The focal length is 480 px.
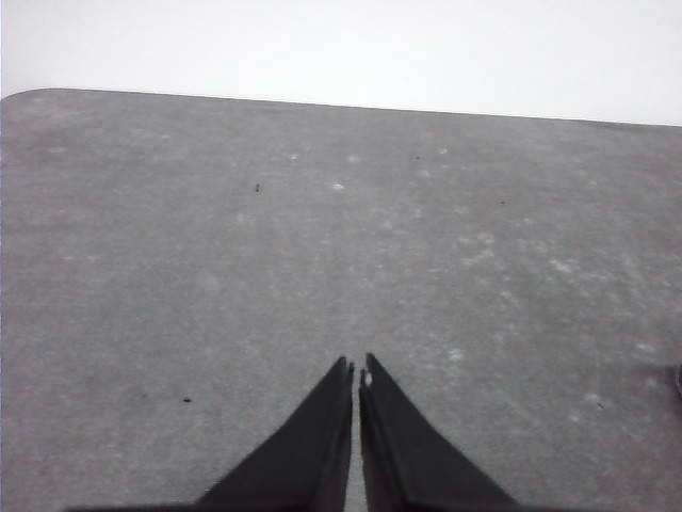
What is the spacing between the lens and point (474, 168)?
1.773ft

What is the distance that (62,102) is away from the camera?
2.027 feet

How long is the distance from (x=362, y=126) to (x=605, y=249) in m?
0.340

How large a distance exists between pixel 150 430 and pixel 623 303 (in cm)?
31.4

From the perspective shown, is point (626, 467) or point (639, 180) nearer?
point (626, 467)

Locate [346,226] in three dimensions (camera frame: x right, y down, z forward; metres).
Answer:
(-0.007, -0.024, 0.409)

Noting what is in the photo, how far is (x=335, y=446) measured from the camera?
85mm

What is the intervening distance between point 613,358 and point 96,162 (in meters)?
0.471

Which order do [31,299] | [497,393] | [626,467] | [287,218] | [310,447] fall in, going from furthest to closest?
[287,218]
[31,299]
[497,393]
[626,467]
[310,447]

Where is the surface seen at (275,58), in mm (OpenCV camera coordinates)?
(-106, -263, 649)

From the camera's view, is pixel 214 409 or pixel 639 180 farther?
pixel 639 180

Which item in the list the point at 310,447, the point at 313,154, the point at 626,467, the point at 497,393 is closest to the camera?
the point at 310,447

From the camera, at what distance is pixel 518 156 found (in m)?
0.580

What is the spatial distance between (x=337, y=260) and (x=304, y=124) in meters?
0.310

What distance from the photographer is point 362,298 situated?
0.329 m

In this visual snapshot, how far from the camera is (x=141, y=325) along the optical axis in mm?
291

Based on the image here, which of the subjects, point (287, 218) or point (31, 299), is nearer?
point (31, 299)

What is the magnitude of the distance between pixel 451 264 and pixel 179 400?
0.218 metres

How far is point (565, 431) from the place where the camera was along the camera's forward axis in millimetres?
250

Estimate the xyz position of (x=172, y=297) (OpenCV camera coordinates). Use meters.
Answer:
(-0.118, 0.027, 0.314)

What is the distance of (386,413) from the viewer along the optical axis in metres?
0.095

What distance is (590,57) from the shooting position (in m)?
0.655

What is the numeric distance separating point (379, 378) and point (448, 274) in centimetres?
25.6
